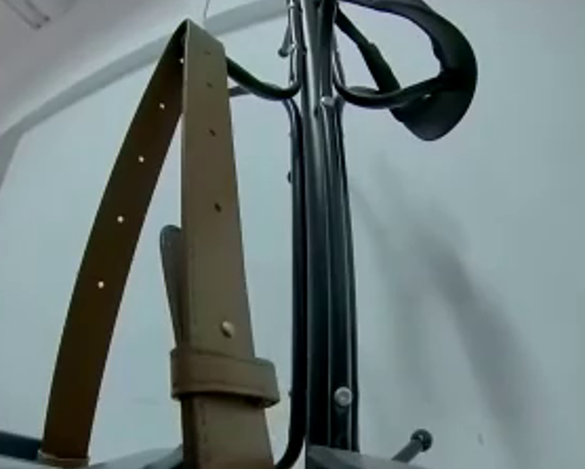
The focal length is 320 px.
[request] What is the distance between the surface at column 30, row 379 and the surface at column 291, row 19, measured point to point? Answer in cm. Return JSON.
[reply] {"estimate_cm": 94.5}
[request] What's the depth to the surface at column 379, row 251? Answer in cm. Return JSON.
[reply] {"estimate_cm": 52.7}
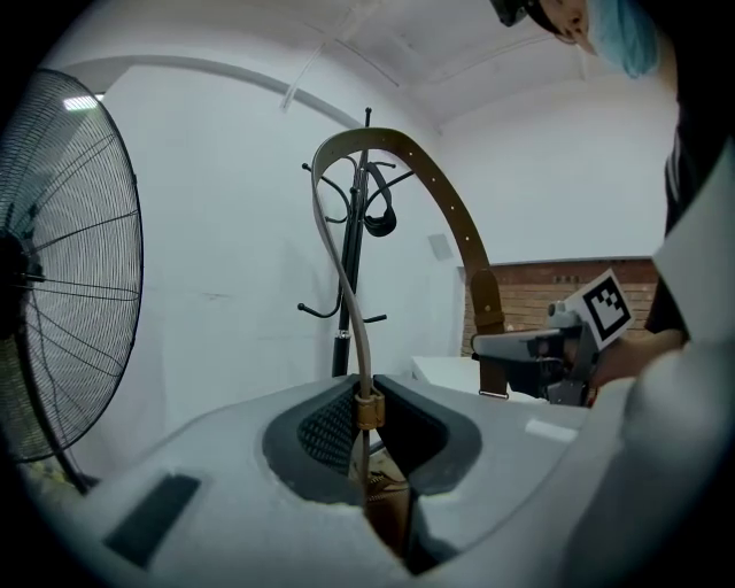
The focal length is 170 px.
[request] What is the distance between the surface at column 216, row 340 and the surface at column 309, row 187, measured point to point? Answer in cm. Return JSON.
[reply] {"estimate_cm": 73.8}
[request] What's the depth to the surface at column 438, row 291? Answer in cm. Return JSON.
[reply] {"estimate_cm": 132.5}
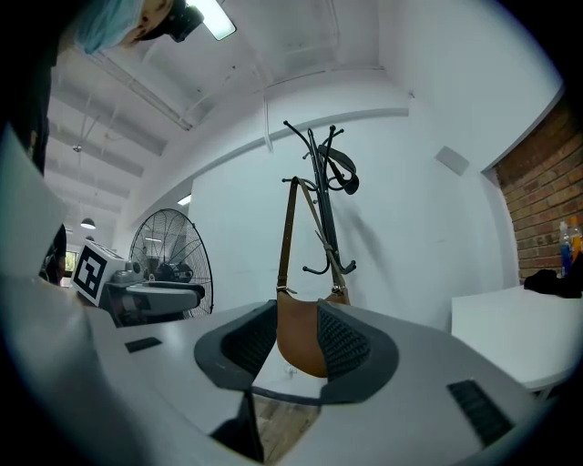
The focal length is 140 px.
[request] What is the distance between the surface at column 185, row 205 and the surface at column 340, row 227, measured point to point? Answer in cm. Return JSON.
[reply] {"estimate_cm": 173.5}
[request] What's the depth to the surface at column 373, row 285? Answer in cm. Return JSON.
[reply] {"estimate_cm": 65.2}
